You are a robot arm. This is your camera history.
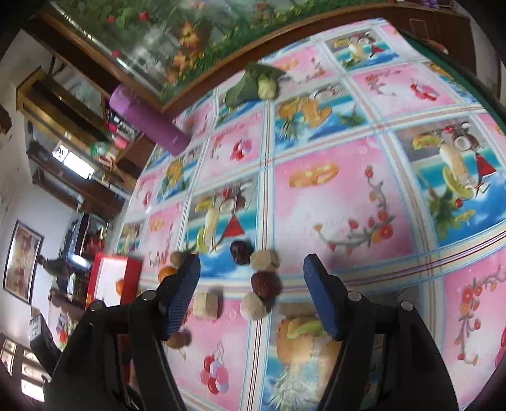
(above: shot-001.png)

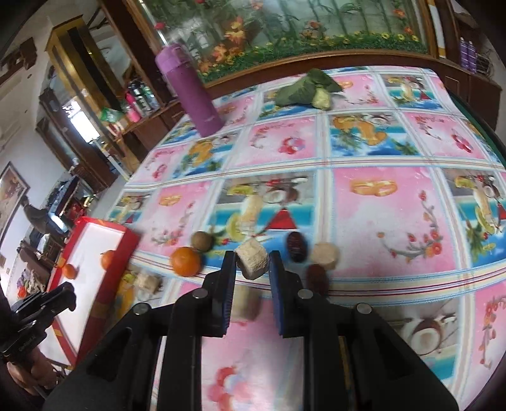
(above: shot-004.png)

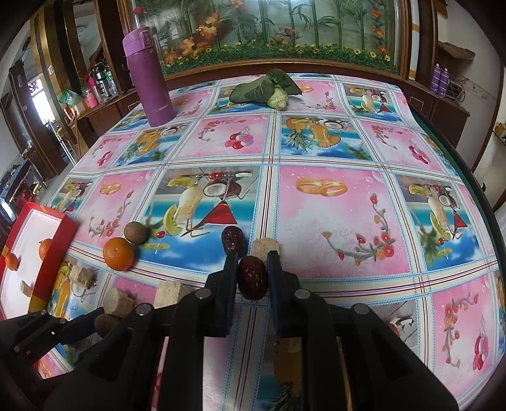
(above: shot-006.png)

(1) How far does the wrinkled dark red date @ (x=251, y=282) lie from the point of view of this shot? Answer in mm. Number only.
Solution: 112
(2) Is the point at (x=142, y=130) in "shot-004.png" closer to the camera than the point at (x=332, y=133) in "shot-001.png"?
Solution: No.
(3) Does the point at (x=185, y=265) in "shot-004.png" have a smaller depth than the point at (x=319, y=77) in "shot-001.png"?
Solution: Yes.
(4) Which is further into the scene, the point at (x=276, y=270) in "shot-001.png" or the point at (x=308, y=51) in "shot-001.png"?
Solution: point at (x=308, y=51) in "shot-001.png"
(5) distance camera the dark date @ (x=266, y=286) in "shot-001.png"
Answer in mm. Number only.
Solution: 156
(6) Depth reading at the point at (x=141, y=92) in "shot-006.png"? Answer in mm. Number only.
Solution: 297
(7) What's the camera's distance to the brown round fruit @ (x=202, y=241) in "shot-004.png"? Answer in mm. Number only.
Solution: 199
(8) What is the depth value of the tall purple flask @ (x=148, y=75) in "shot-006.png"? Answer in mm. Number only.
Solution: 273
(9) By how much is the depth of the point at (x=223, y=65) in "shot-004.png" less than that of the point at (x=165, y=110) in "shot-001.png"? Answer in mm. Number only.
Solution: 195
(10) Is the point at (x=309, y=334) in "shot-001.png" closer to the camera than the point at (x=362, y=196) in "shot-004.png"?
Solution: Yes.
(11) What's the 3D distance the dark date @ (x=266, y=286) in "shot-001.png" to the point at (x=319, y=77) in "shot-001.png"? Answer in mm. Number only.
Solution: 342
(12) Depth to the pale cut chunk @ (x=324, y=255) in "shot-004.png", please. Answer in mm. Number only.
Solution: 142
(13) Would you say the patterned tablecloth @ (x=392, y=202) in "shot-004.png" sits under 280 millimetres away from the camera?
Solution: Yes.
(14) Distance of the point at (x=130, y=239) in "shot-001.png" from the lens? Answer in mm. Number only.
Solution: 400
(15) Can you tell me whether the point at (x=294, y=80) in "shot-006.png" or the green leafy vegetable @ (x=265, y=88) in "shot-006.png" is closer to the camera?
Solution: green leafy vegetable @ (x=265, y=88) in "shot-006.png"
